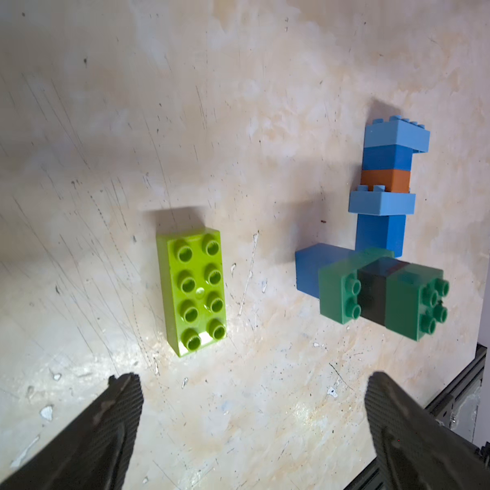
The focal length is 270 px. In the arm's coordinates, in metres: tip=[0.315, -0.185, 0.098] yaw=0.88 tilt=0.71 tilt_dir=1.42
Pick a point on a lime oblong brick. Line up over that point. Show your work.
Lime oblong brick: at (192, 293)
Where the gripper would land: (177, 321)
Error right in the picture ≈ 0.006 m
Error up in the picture ≈ 0.014 m
Picture right, in the arm's axes = (cos(yaw), sin(yaw)) = (cos(0.88), sin(0.88)) = (0.637, 0.771)
Picture up, in the arm's axes = (-sin(yaw), cos(yaw)) = (-0.771, 0.637)
Move = error right × picture right + error up × picture up = 0.006 × (0.637, 0.771) + 0.014 × (-0.771, 0.637) = (-0.007, 0.014) m
Target = tip + move = (0.315, -0.185) + (-0.007, 0.014) = (0.308, -0.171) m
Distance to move = √((-0.007)² + 0.014²) = 0.016 m
Lined up before the move (within 0.02 m)? 0.016 < 0.02, so yes
